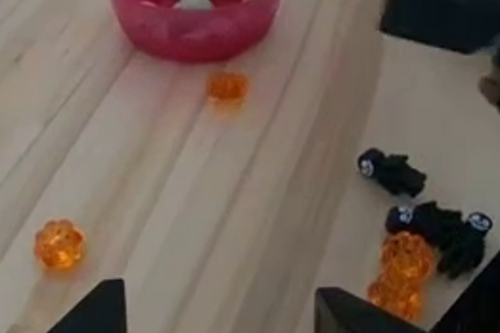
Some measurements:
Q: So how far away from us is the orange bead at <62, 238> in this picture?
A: 288 millimeters
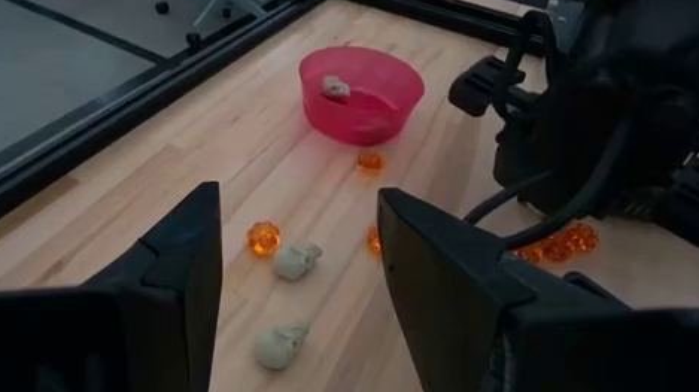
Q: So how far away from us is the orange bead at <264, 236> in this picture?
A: 336 millimeters
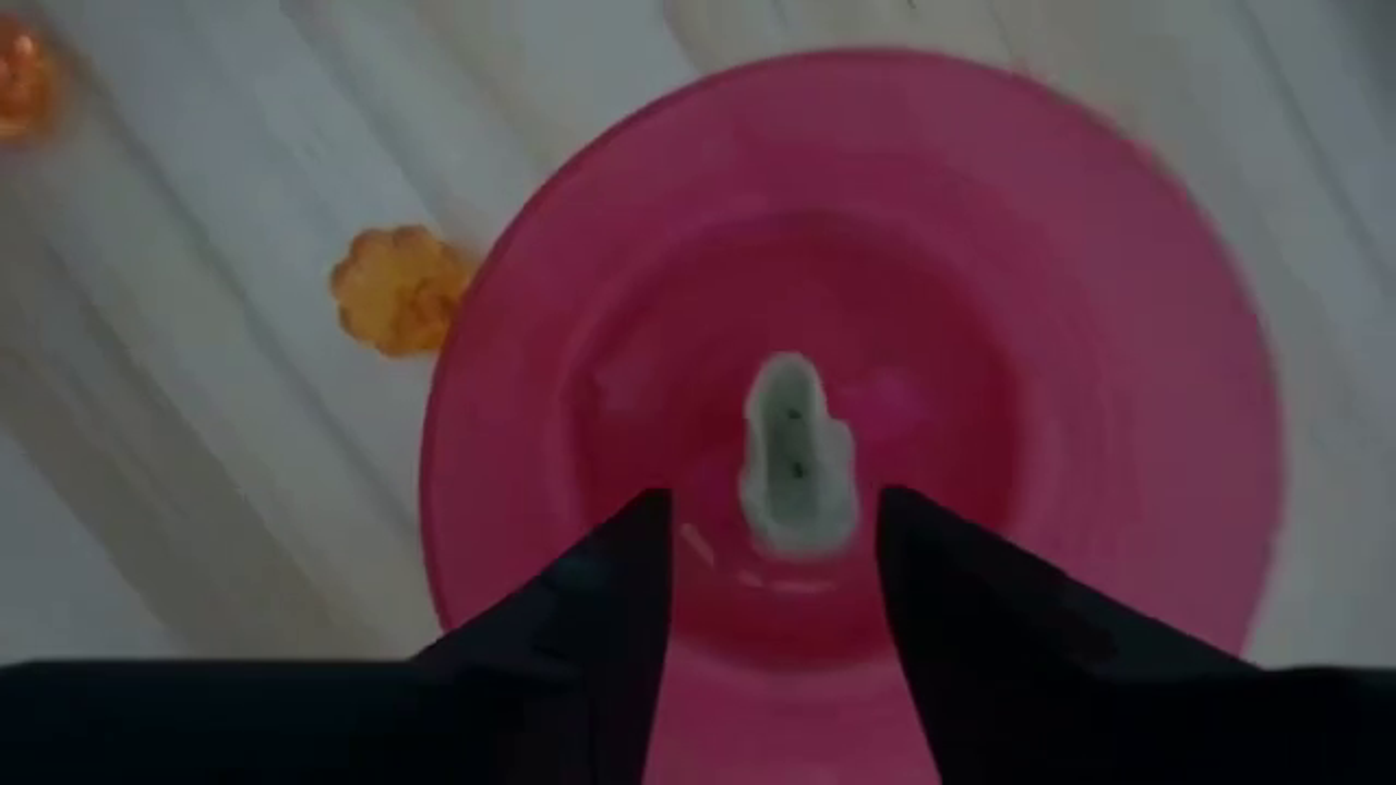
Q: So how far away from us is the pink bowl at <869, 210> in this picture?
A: 136 millimeters
